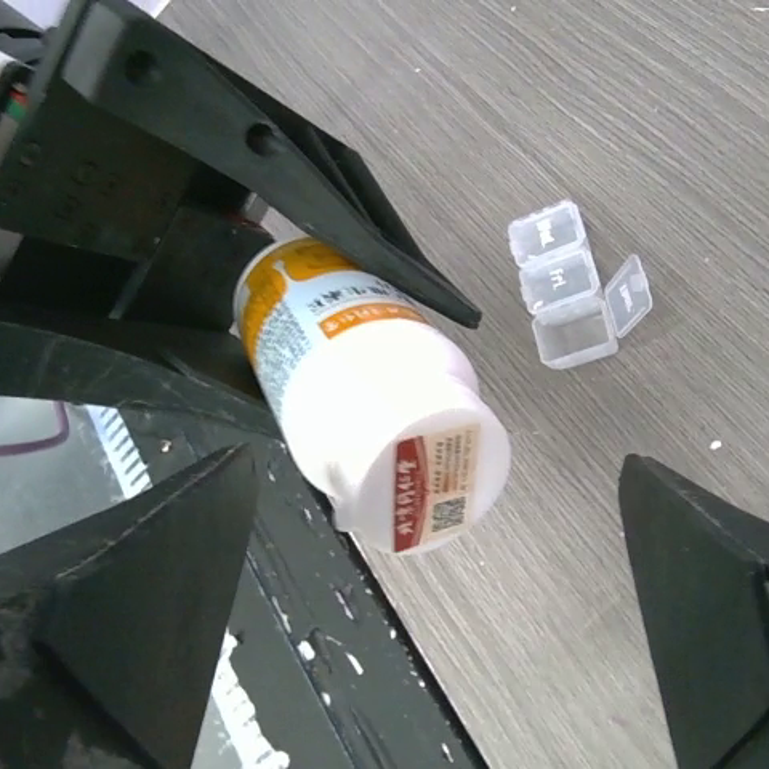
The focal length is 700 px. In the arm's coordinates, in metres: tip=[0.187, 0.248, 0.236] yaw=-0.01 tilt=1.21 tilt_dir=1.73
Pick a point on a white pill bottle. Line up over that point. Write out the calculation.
White pill bottle: at (393, 431)
Where the gripper would land: (431, 465)
Error right in the image ≈ -0.002 m
Error up in the image ≈ 0.004 m
Image right, in the arm's axes = (cos(yaw), sin(yaw)) = (cos(-0.01), sin(-0.01)) = (1.000, -0.010)
Image up, in the arm's axes = (-sin(yaw), cos(yaw)) = (0.010, 1.000)
Move = error right × image right + error up × image up = -0.002 × (1.000, -0.010) + 0.004 × (0.010, 1.000) = (-0.002, 0.004) m
Goal = tip + move = (0.187, 0.248) + (-0.002, 0.004) = (0.185, 0.252) m
Length of the move = √((-0.002)² + 0.004²) = 0.004 m
Already lined up (within 0.02 m)? 0.004 < 0.02, so yes
